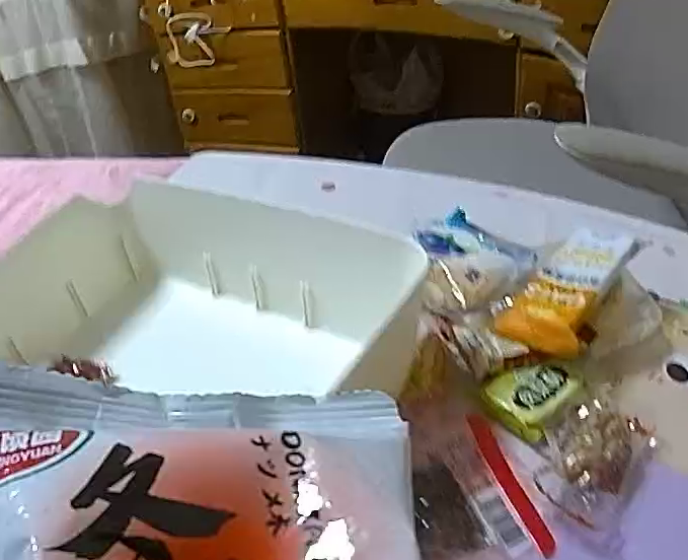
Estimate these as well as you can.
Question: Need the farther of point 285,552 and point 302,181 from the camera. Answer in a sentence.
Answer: Point 302,181 is the farther one.

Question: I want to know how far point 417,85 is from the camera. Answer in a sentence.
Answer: The camera is 162.9cm from point 417,85.

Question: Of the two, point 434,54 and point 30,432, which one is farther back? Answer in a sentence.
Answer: Point 434,54 is further away.

